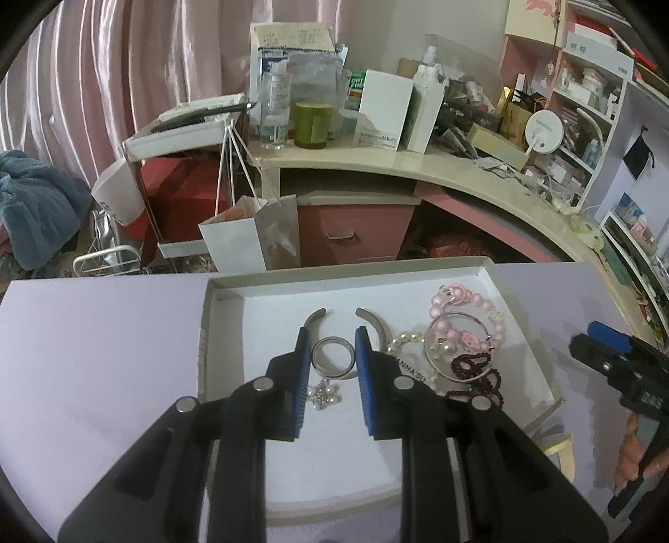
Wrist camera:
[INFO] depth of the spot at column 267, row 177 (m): 0.45
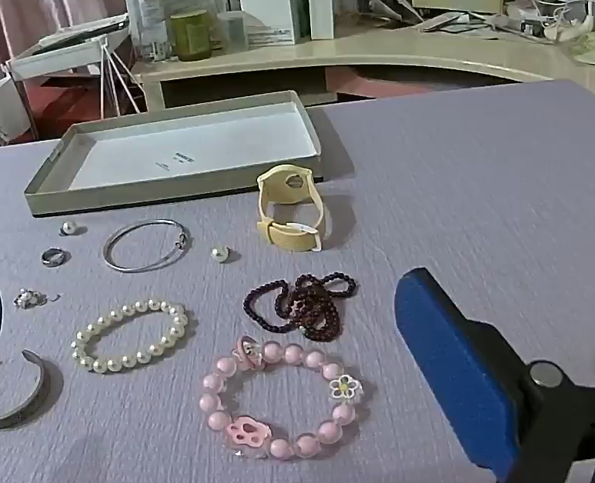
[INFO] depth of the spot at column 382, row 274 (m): 0.34
